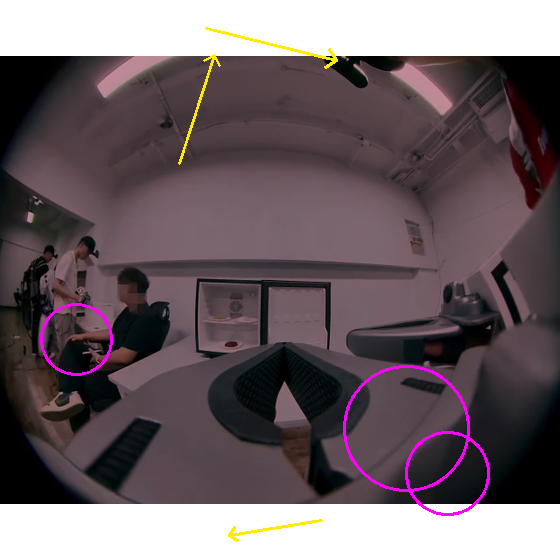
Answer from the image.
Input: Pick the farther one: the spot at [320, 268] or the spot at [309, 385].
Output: the spot at [320, 268]
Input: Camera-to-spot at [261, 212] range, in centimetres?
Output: 128 cm
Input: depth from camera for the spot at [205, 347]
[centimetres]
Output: 71 cm
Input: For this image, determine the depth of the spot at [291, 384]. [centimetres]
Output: 9 cm
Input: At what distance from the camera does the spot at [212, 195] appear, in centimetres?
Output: 126 cm
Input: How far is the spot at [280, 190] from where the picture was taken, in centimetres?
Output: 134 cm
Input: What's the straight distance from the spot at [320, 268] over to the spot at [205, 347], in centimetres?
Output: 123 cm
